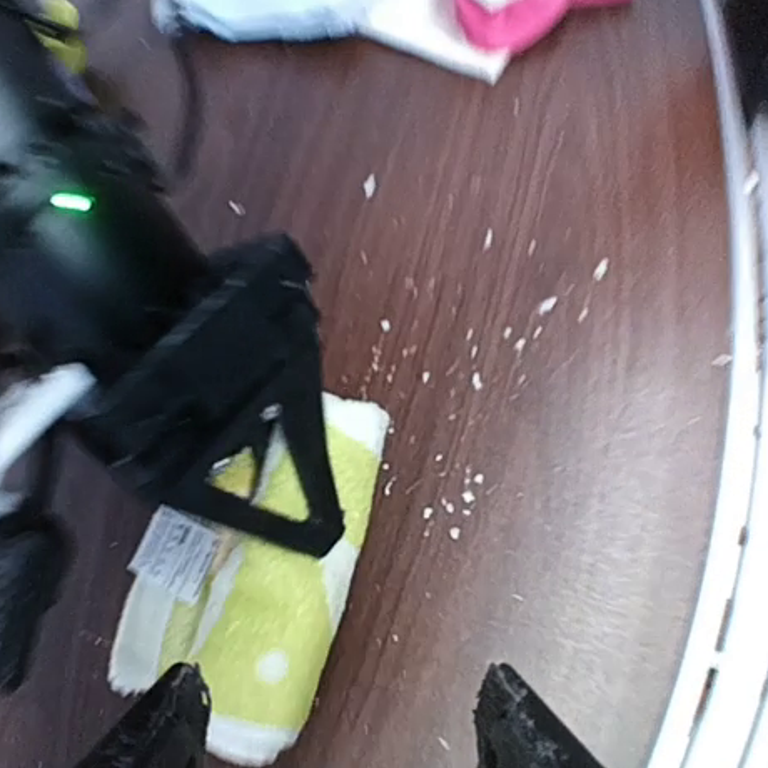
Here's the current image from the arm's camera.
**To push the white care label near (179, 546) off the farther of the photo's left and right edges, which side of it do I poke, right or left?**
Left.

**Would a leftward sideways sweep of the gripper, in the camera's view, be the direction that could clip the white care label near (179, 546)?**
Yes.

